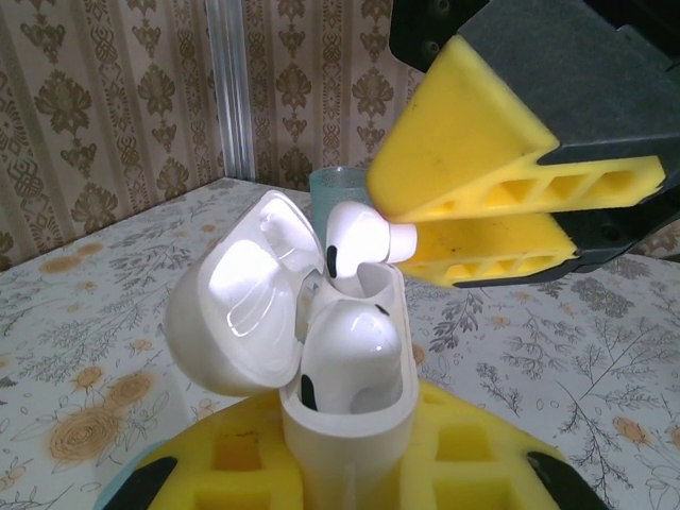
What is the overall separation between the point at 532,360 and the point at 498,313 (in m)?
0.066

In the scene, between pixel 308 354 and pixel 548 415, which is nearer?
pixel 308 354

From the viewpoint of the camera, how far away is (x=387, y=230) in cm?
10.2

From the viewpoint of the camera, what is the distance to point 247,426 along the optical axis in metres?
0.068

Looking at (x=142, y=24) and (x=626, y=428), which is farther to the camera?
(x=142, y=24)

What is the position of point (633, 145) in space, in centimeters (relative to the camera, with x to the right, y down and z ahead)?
(5.4, -2.0, 7.6)

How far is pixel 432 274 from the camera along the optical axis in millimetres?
126

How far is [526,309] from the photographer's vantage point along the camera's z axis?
0.412m

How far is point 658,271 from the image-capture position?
1.588ft

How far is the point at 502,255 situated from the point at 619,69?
2.13 inches

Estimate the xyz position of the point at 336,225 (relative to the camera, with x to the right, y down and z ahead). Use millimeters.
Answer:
(-2, -7, 96)

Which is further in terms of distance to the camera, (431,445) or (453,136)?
(453,136)

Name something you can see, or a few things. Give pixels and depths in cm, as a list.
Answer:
- small white plastic earbud [355,239]: 9.6 cm
- glossy white charging case [345,425]: 5.5 cm

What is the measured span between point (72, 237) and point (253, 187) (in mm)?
280

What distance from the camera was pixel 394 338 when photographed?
0.061 metres

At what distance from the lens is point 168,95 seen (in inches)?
24.63

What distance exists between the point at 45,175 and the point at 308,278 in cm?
54.1

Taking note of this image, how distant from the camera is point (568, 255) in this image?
12.4 cm
